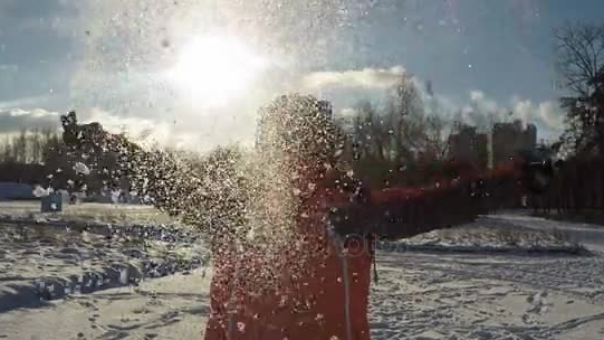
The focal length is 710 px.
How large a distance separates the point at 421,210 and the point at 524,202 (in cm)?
33

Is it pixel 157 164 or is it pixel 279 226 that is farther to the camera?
pixel 157 164

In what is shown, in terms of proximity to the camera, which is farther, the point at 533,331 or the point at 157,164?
the point at 533,331

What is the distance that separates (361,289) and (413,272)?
9000 mm

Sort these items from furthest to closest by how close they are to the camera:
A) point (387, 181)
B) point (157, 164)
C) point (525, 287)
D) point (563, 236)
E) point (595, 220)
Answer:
point (595, 220) > point (563, 236) > point (525, 287) > point (157, 164) > point (387, 181)

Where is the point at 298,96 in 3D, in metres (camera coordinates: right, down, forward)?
(-0.01, -0.23, 2.19)

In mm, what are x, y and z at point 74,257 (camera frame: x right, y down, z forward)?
(-3411, 1313, 10621)

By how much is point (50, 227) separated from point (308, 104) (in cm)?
1580

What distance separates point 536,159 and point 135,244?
12183mm

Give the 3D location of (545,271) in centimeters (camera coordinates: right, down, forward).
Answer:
(403, 167, 1177)

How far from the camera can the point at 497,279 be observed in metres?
10.7

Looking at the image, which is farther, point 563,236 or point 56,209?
point 56,209

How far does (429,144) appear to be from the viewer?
2406 mm

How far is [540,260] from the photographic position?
1379 centimetres

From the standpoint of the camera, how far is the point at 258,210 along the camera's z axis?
8.33ft

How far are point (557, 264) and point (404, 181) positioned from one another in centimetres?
1175

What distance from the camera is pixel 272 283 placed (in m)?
2.45

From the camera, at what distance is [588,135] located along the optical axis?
34.8 metres

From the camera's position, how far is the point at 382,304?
25.9ft

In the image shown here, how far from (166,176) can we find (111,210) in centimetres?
2501

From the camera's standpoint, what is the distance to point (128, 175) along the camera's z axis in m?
3.13

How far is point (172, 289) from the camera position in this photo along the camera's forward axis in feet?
28.7

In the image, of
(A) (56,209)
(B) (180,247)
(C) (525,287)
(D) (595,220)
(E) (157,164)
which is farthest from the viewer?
(D) (595,220)
